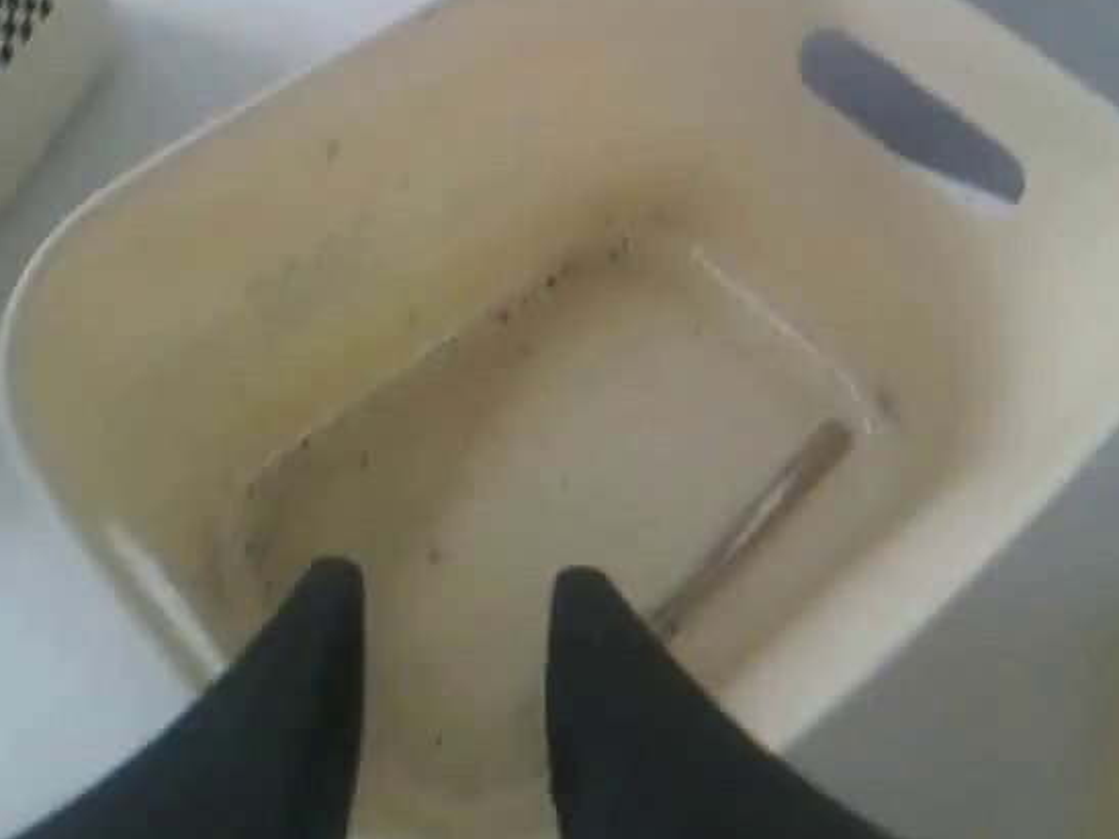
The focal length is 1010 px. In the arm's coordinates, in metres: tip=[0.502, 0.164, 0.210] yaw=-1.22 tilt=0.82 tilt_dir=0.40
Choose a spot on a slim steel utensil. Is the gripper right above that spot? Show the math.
Slim steel utensil: at (757, 520)
Going straight down, the gripper lands at: (490, 804)
Gap right in the picture ≈ 0.091 m
Gap up in the picture ≈ 0.089 m
Picture right, in the arm's axes = (cos(yaw), sin(yaw)) = (cos(-1.22), sin(-1.22)) = (0.344, -0.939)
Picture up, in the arm's axes = (-sin(yaw), cos(yaw)) = (0.939, 0.344)
Move = gap right * picture right + gap up * picture up = 0.091 * (0.344, -0.939) + 0.089 * (0.939, 0.344) = (0.115, -0.055) m
Target = tip + move = (0.502, 0.164) + (0.115, -0.055) = (0.617, 0.109) m
Distance to move = sqrt(0.115^2 + (-0.055)^2) = 0.127 m
Lined up (within 0.02 m)? 0.127 >= 0.02, so no
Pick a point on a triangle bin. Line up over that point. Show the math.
Triangle bin: at (88, 291)
Going straight down, the gripper lands at: (490, 804)
Gap right in the picture ≈ -0.093 m
Gap up in the picture ≈ 0.102 m
Picture right, in the arm's axes = (cos(yaw), sin(yaw)) = (cos(-1.22), sin(-1.22)) = (0.344, -0.939)
Picture up, in the arm's axes = (-sin(yaw), cos(yaw)) = (0.939, 0.344)
Move = gap right * picture right + gap up * picture up = -0.093 * (0.344, -0.939) + 0.102 * (0.939, 0.344) = (0.064, 0.122) m
Target = tip + move = (0.502, 0.164) + (0.064, 0.122) = (0.566, 0.286) m
Distance to move = sqrt(0.064^2 + 0.122^2) = 0.138 m
Already lined up (within 0.02 m)? 0.138 >= 0.02, so no
